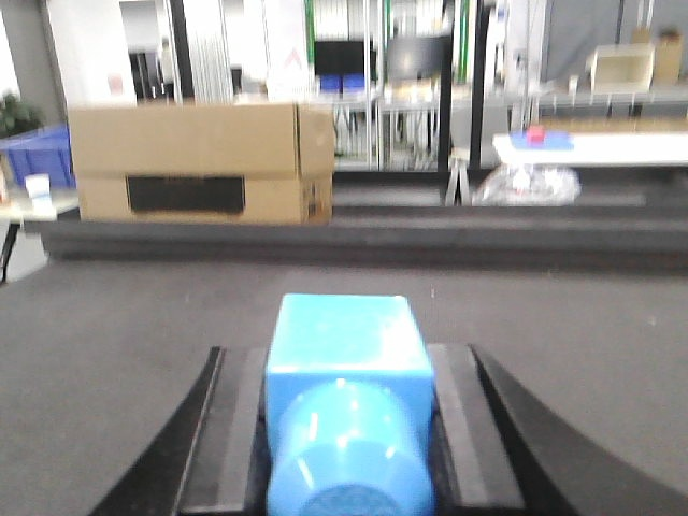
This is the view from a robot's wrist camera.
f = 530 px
- Locate the belt with one point. Don't guess: give "absent" if it isn't shown.
- (130, 323)
- What distance separates point (257, 211) from the white table at pixel (587, 147)? Don't guess: give "absent" if it isn't shown.
- Straight line: 60.3 inches.
- How far from the camera would you say point (660, 411) is?
- Its depth is about 22.1 inches.
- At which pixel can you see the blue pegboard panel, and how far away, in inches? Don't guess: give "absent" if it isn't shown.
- absent
- i need the depth for point (29, 346)
- Around 30.1 inches.
